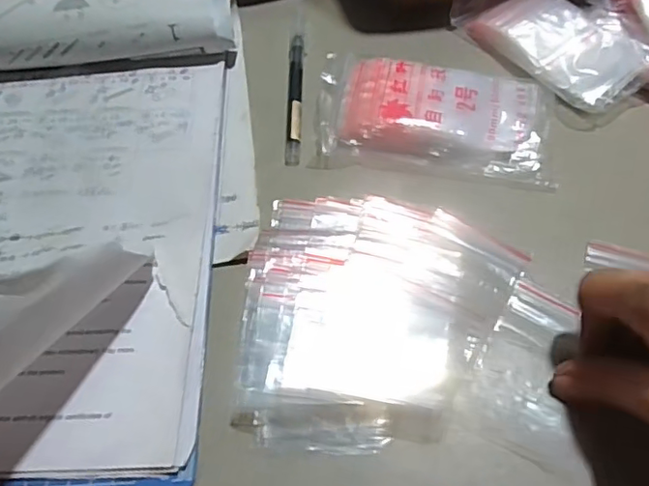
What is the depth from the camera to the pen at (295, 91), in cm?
39.6
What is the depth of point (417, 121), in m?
0.36
